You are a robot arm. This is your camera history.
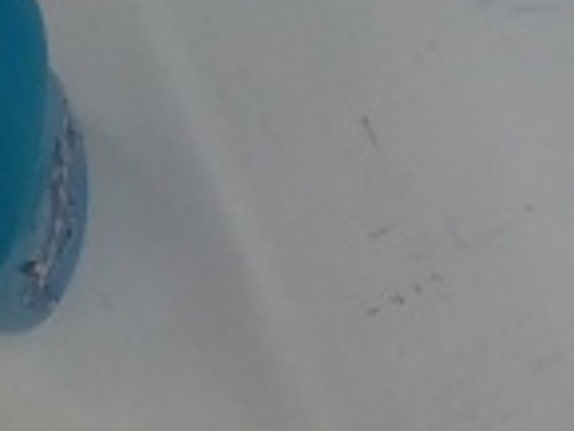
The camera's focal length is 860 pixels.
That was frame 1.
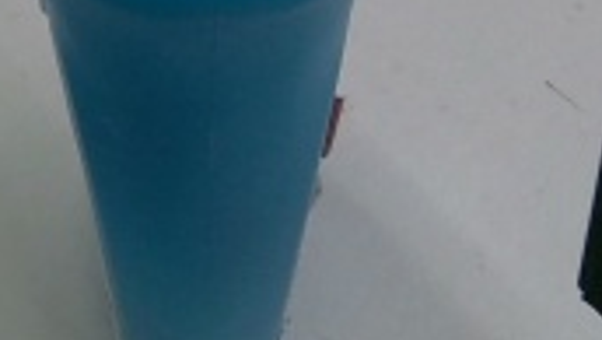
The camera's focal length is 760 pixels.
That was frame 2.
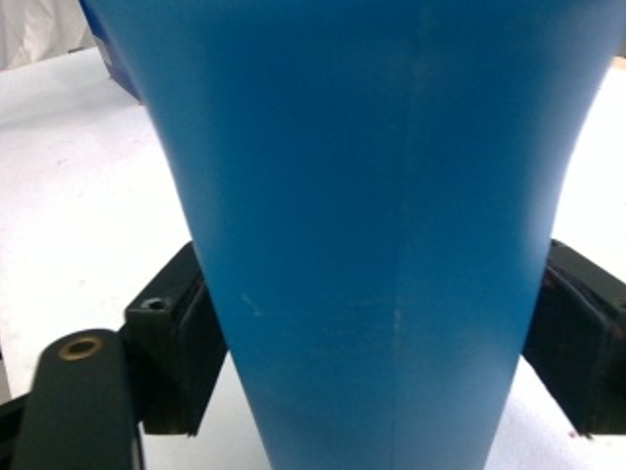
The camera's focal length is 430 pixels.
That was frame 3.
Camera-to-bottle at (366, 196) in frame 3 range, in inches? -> 1.7
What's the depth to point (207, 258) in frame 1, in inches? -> 13.2
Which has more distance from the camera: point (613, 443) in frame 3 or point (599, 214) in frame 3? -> point (599, 214) in frame 3
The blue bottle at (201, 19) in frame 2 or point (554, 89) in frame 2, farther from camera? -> point (554, 89) in frame 2
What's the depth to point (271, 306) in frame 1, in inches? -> 13.3
